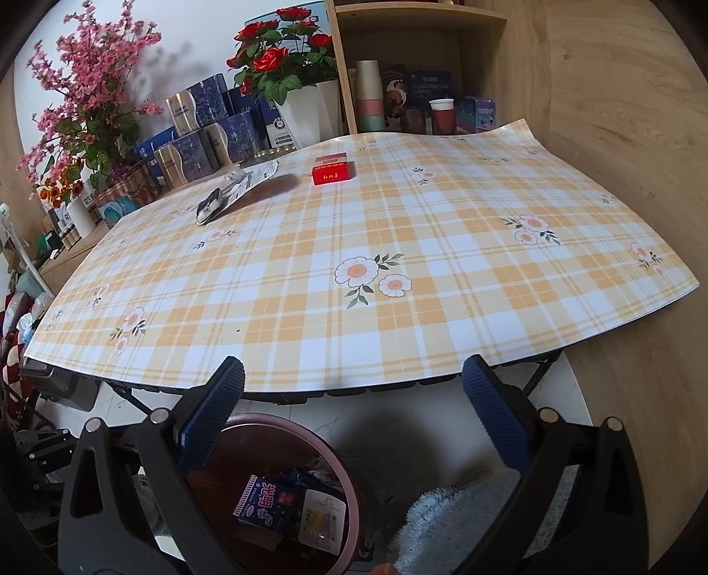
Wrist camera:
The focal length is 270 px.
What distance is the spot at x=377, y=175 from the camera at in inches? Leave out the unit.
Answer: 16.0
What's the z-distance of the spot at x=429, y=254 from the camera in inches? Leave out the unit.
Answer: 9.6
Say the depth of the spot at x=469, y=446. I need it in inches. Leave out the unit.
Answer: 19.7
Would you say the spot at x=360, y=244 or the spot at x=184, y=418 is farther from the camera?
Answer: spot at x=360, y=244
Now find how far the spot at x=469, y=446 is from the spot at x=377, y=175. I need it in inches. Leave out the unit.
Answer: 23.4
